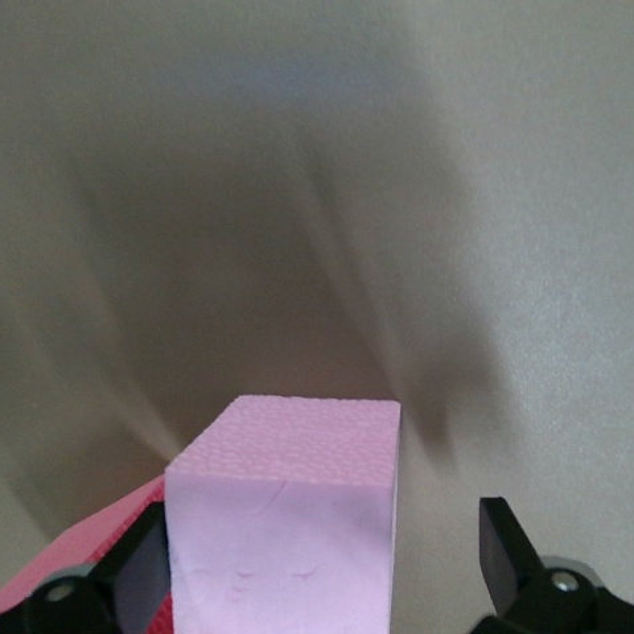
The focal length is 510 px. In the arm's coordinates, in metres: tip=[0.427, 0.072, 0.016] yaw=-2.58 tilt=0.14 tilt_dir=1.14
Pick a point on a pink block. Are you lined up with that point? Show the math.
Pink block: pixel (288, 517)
Where the gripper would land: (330, 505)
Error right in the picture ~ -0.004 m
Error up in the picture ~ 0.019 m (as if seen from straight overhead; perspective puts the point's pixel below the landing spot)
Picture right, in the arm's axes = (cos(yaw), sin(yaw)) = (cos(-2.58), sin(-2.58)) = (-0.846, -0.533)
Picture up, in the arm's axes = (-sin(yaw), cos(yaw)) = (0.533, -0.846)
Move = error right * picture right + error up * picture up = -0.004 * (-0.846, -0.533) + 0.019 * (0.533, -0.846) = (0.014, -0.014) m
Goal = tip + move = (0.427, 0.072) + (0.014, -0.014) = (0.441, 0.058) m
Distance to move = sqrt(0.014**2 + (-0.014)**2) = 0.01980 m
Lined up (within 0.02 m)? 0.01980 < 0.02, so yes
